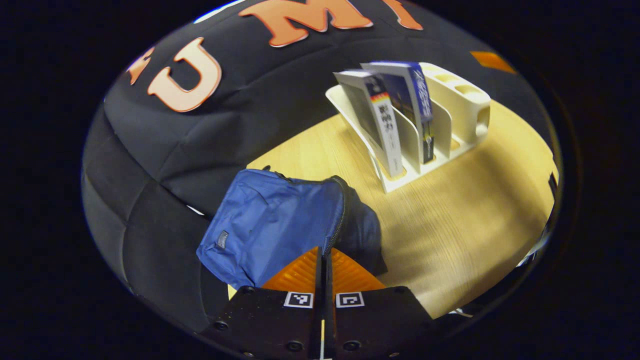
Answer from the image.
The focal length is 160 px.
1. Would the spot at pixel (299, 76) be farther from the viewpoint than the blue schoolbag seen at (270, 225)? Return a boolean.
true
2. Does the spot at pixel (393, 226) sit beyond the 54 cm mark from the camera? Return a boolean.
false
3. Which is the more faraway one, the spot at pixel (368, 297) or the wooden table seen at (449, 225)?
the wooden table seen at (449, 225)
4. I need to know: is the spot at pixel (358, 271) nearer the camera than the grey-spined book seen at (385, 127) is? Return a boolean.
true
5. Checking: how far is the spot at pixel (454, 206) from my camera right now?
8.5 in
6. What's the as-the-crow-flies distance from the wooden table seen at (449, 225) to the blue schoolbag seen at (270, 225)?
13.1 in
